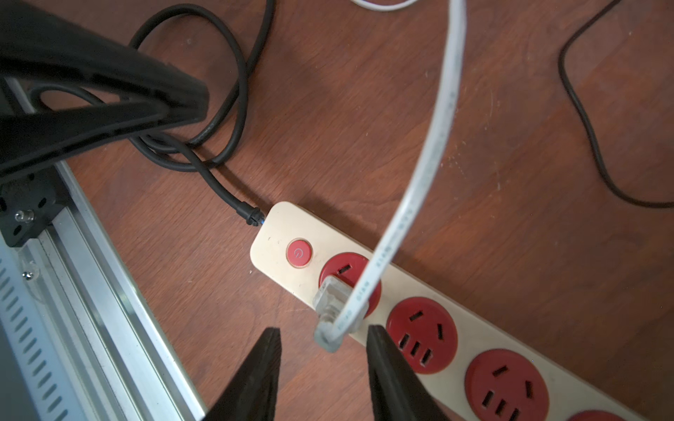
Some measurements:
**How far is the socket near column 291, row 224 from the end effector fingertips, in centimeters? Digits only.**
7

**how far should the hand go to the side and up or down to be in front of the small red button near column 298, row 253
[centimeters] Digits only. Count right and up as positive.**
(-2, 0)

